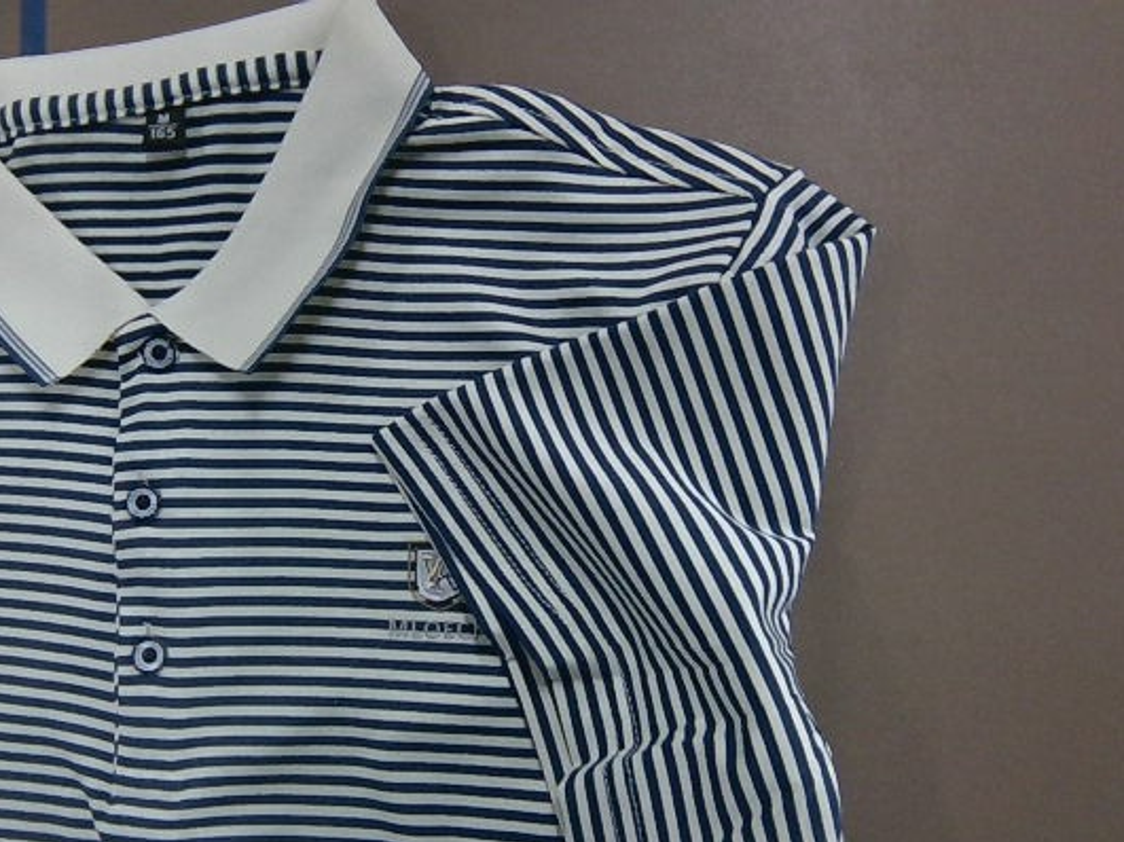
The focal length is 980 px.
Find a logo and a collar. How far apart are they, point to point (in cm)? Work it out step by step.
Logo: at (432, 582), depth ≈ 30.7 cm
Collar: at (51, 301), depth ≈ 32.8 cm
Offset in the image plane ≈ 15.8 cm
Depth offset = 32.8 - 30.7 = 2.1 cm
Distance = sqrt(offset in the image plane^2 + depth offset^2) = sqrt(15.8^2 + 2.1^2) = 15.9 cm
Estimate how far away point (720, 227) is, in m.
0.30
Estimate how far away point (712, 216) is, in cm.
29.7
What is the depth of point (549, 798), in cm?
29.7
